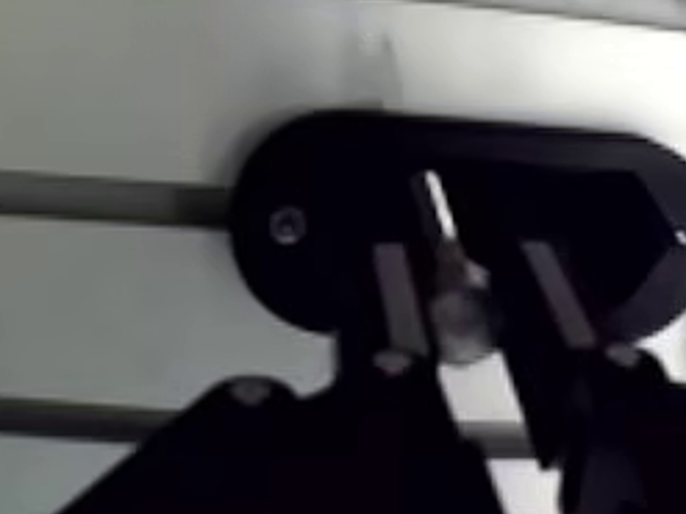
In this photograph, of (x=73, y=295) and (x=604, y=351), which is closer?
(x=604, y=351)

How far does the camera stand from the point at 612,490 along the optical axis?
0.408 ft

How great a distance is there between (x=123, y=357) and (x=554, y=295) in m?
0.101

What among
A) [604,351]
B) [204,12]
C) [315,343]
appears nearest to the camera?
[604,351]

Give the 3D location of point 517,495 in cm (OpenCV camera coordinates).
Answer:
(4.1, 5.6, 24.4)

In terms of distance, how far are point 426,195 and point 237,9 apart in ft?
0.170

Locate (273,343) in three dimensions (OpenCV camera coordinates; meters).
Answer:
(-0.015, 0.018, 0.225)

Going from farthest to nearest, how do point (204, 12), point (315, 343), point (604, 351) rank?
point (315, 343) > point (204, 12) > point (604, 351)

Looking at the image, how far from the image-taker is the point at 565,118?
22.0 cm

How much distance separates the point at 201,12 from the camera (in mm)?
204

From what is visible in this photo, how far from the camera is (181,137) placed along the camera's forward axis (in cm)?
21.1

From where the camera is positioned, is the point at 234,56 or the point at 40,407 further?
the point at 40,407

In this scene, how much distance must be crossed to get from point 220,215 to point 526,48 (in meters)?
0.072

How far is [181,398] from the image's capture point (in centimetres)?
22.6

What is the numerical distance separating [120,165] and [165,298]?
0.030 m

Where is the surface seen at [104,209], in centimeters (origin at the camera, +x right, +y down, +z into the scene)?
(-5.0, -1.0, 21.8)

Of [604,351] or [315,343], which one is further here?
[315,343]

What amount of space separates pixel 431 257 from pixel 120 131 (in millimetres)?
69

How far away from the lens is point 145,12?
0.203m

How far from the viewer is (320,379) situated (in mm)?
229

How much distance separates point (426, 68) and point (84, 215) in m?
0.077

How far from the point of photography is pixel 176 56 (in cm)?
20.6

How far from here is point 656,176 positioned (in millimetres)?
216
